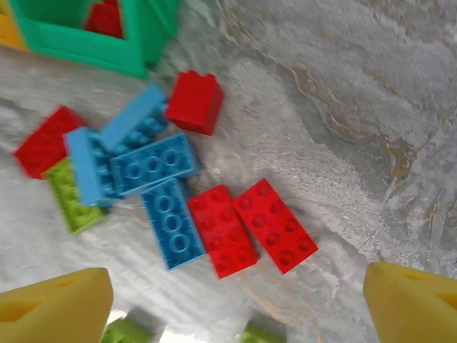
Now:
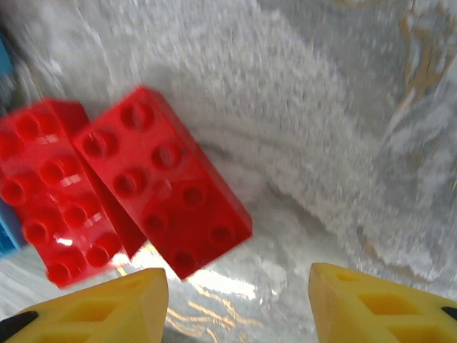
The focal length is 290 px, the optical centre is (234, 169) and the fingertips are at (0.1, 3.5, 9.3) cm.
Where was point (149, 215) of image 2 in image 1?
[268, 236]
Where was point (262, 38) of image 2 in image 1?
[316, 155]
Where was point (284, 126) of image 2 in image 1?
[330, 197]
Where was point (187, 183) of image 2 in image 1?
[286, 221]
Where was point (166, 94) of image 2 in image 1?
[270, 181]
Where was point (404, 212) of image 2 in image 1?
[403, 242]
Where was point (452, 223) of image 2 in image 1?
[433, 249]
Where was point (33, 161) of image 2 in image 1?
[214, 212]
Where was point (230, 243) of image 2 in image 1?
[307, 251]
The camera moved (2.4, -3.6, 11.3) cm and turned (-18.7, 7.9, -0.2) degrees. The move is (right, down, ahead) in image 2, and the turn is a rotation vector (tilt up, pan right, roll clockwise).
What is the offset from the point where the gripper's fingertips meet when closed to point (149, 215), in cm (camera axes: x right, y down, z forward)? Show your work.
In image 1: (268, 236)
Lens distortion: small
With the camera's turn undone = (268, 236) rotated by (18.7, -7.9, 0.2) degrees = (227, 140)
Disparity in x = 227 − 149 = 78 px
Pixels from centre = 227 − 234 = -7 px
Depth = (focal length × move right − pixels from centre × move ahead) / disparity = (290 × 2.4 − (-7) × 11.3) / 78 = (696 − (-79.1)) / 78 = 775.1 / 78 = 9.9 cm
Right of the camera = (x − centre x) × depth / focal length = (149 − 234) × 9.9 / 290 = -2.9 cm
Down from the camera = (y − centre y) × depth / focal length = (215 − 169) × 9.9 / 290 = 1.6 cm
Offset = (right, down, depth) − fingertips = (-2.9, 1.6, 9.9) − (0.1, 3.5, 9.3) = (-3.0, -1.9, 0.6) cm
Between the fingers? maybe
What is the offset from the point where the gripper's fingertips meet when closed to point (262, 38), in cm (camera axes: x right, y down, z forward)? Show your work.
In image 1: (316, 155)
Lens distortion: small, but there's too little parallax to triangulate reliably
Depth by eye ≈ 10.7 cm
Right of the camera = (x − centre x) × depth / focal length = (262 − 234) × 10.7 / 290 = 1.0 cm
Down from the camera = (y − centre y) × depth / focal length = (38 − 169) × 10.7 / 290 = -4.8 cm
Offset = (right, down, depth) − fingertips = (1.0, -4.8, 10.7) − (0.1, 3.5, 9.3) = (0.9, -8.3, 1.4) cm
Between the fingers? no
